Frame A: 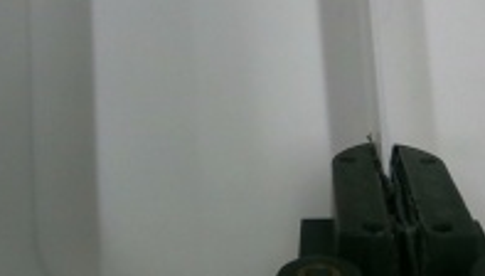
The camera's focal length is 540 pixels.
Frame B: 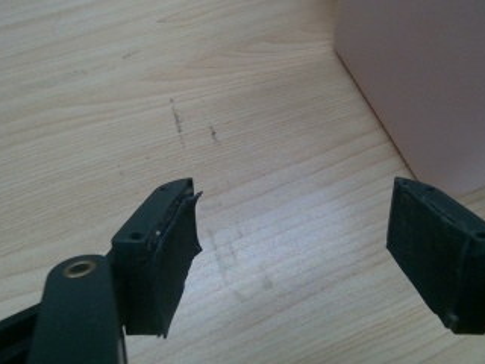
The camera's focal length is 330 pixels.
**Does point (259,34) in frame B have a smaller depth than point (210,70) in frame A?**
No.

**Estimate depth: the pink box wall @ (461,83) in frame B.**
14.4 cm.

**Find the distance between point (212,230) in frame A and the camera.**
18.7 cm.

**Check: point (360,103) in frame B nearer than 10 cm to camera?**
No.

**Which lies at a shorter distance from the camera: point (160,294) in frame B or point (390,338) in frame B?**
Point (160,294) in frame B.

